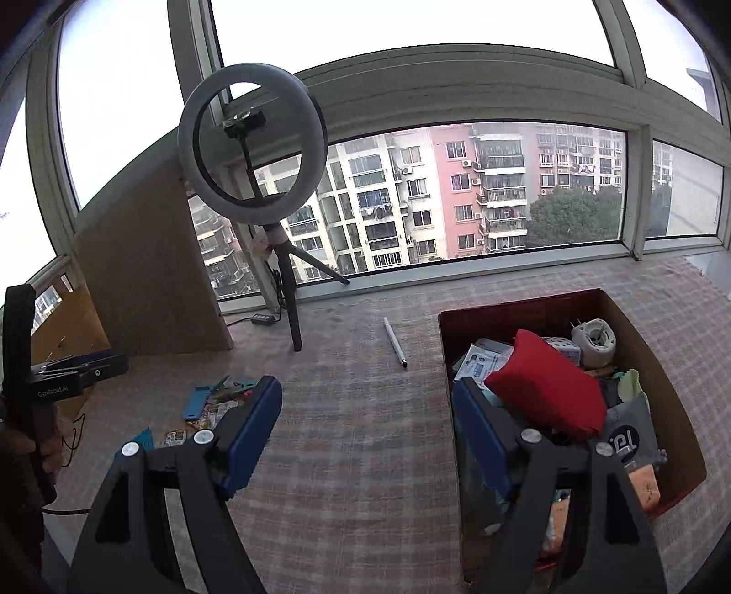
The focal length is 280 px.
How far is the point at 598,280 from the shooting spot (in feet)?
1.431

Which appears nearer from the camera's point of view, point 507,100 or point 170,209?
point 507,100

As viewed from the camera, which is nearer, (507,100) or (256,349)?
(507,100)

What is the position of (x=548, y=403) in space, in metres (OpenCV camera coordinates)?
(0.143, 0.078, 0.178)

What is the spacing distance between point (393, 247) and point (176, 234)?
1.464 ft

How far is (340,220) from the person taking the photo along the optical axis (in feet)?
1.811

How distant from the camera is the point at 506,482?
0.196 feet

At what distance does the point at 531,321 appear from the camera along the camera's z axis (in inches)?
12.95

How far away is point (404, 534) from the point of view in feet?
0.683

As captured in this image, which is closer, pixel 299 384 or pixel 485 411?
pixel 485 411

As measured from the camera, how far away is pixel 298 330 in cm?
48.2

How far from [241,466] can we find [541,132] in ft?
2.060

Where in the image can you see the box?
(676, 411)

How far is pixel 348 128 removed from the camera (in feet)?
1.303

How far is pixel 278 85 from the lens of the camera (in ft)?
0.803

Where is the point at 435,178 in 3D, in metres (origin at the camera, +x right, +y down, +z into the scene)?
(0.130, -0.239, 0.485)

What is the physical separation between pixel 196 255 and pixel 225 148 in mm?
206

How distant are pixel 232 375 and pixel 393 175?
47.7cm
